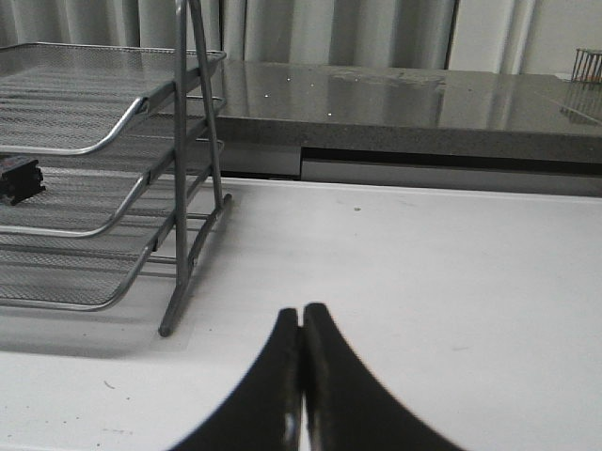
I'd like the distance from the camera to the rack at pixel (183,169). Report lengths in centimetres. 40 centimetres, roughly.
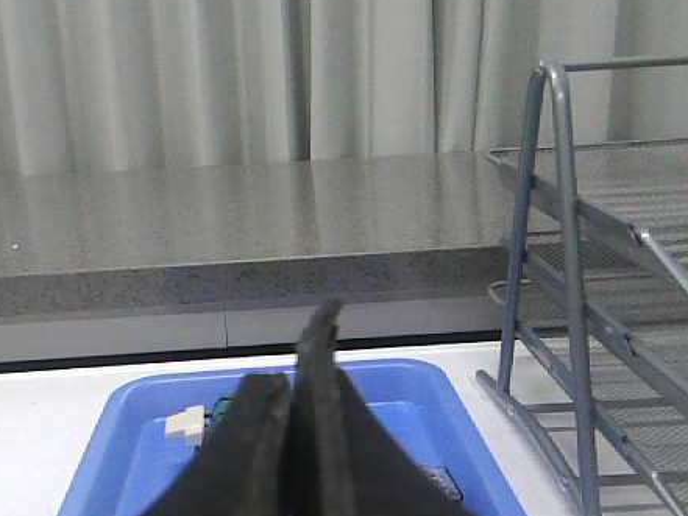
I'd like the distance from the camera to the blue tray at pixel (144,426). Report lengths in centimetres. 59 centimetres, roughly.
